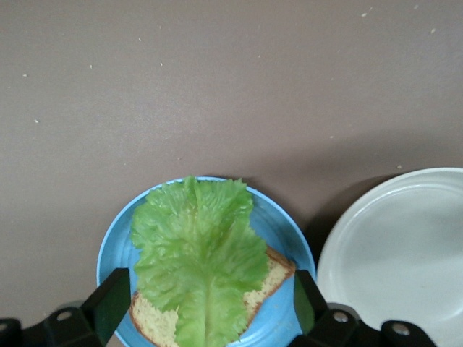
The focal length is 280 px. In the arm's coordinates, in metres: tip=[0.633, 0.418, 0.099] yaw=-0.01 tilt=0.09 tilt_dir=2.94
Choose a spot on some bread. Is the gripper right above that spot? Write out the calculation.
Bread: pixel (155, 324)
Spot straight below the gripper: (226, 238)
Offset right in the image ~ -0.070 m
Offset up in the image ~ -0.091 m
Image right, in the arm's axes = (cos(yaw), sin(yaw)) = (cos(-0.01), sin(-0.01)) = (1.000, -0.010)
Image up, in the arm's axes = (-sin(yaw), cos(yaw)) = (0.010, 1.000)
Move = offset right * image right + offset up * image up = -0.070 * (1.000, -0.010) + (-0.091) * (0.010, 1.000) = (-0.071, -0.090) m
New position = tip + move = (0.633, 0.418) + (-0.071, -0.090) = (0.562, 0.328) m
Distance to move = sqrt((-0.071)**2 + (-0.090)**2) = 0.115 m
Lined up (within 0.02 m)? 0.115 >= 0.02, so no
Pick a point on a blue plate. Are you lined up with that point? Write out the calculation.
Blue plate: pixel (273, 327)
Spot straight below the gripper: (226, 238)
Offset right in the image ~ 0.042 m
Offset up in the image ~ -0.101 m
Image right, in the arm's axes = (cos(yaw), sin(yaw)) = (cos(-0.01), sin(-0.01)) = (1.000, -0.010)
Image up, in the arm's axes = (-sin(yaw), cos(yaw)) = (0.010, 1.000)
Move = offset right * image right + offset up * image up = 0.042 * (1.000, -0.010) + (-0.101) * (0.010, 1.000) = (0.041, -0.101) m
New position = tip + move = (0.633, 0.418) + (0.041, -0.101) = (0.674, 0.317) m
Distance to move = sqrt(0.041**2 + (-0.101)**2) = 0.109 m
Lined up (within 0.02 m)? 0.109 >= 0.02, so no
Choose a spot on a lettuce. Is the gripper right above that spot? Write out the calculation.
Lettuce: pixel (203, 256)
Spot straight below the gripper: (226, 238)
Offset right in the image ~ -0.021 m
Offset up in the image ~ -0.019 m
Image right, in the arm's axes = (cos(yaw), sin(yaw)) = (cos(-0.01), sin(-0.01)) = (1.000, -0.010)
Image up, in the arm's axes = (-sin(yaw), cos(yaw)) = (0.010, 1.000)
Move = offset right * image right + offset up * image up = -0.021 * (1.000, -0.010) + (-0.019) * (0.010, 1.000) = (-0.021, -0.019) m
New position = tip + move = (0.633, 0.418) + (-0.021, -0.019) = (0.612, 0.399) m
Distance to move = sqrt((-0.021)**2 + (-0.019)**2) = 0.028 m
Lined up (within 0.02 m)? 0.028 >= 0.02, so no
